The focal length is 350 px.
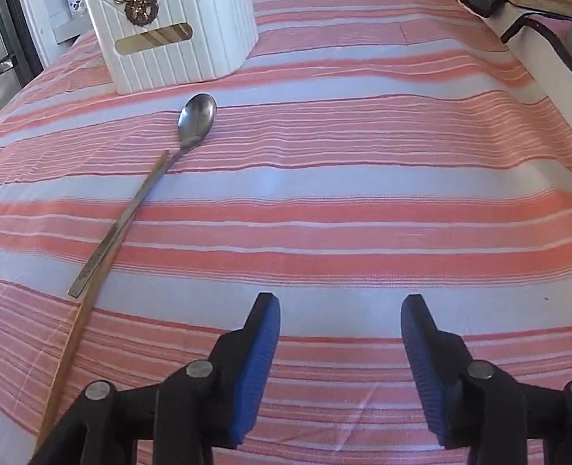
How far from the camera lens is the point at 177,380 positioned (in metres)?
0.077

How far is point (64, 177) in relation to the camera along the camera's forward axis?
262mm

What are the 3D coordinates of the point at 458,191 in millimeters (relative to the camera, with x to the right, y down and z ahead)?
(94, -22, 176)

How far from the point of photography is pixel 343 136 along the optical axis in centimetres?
22.5

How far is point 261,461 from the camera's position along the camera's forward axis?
0.111 metres

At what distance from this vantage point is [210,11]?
0.895 ft

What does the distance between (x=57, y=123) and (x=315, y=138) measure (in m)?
0.331

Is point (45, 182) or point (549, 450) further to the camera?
point (45, 182)

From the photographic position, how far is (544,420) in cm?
5.6

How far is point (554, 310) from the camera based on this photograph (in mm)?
118

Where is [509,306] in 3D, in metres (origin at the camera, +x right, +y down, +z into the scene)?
(0.094, 0.034, 0.128)

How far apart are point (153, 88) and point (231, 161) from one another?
0.607 feet

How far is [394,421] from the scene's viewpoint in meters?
0.112

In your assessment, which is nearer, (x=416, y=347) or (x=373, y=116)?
(x=416, y=347)

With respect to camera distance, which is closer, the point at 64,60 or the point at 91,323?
the point at 91,323

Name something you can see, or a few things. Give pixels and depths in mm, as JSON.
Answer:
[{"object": "spoon", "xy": [197, 121], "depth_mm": 248}]

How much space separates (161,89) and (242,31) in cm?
10.4

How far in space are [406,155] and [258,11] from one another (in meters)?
0.417
